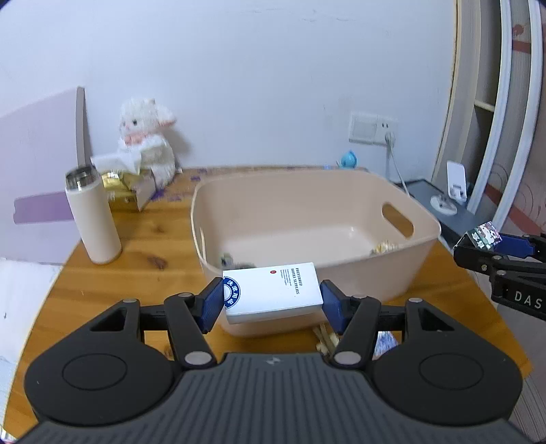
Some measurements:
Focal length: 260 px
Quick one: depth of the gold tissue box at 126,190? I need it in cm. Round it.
47 cm
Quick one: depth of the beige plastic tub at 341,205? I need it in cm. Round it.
44 cm
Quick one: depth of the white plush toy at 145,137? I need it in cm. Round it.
53 cm
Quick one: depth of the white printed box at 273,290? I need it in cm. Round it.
15 cm
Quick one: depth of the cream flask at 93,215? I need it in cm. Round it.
31 cm
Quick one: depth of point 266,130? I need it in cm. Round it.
68 cm
